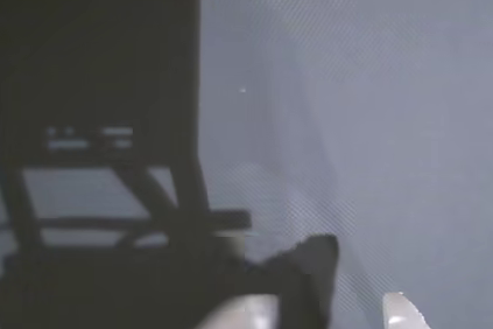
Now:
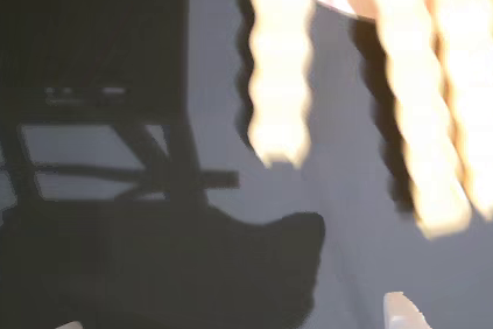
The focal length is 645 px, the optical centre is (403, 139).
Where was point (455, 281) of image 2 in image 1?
[332, 6]
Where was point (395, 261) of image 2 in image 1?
out of view
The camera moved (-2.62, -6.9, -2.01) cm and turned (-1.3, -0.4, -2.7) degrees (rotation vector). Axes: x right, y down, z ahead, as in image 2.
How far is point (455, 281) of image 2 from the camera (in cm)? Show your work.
Same point in image 1: (332, 6)
Lens distortion: small
Without the rotation = (332, 6) rotated by (1.3, 0.4, 2.7) degrees = (343, -12)
Parallax in y = -12 - 281 = -293 px
Pixels from centre = -12 - 139 = -151 px
Depth = (focal length * move down - pixels from centre * move ahead) / parallax = (645 * (-6.9) - (-151) * (-2.01)) / (-293) = (-4450.5 - 303.51) / (-293) = -4754.01 / (-293) = 16.2 cm
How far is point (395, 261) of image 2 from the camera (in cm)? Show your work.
Same point in image 1: out of view, so can't triangulate
Estimated depth ~ 15.7 cm
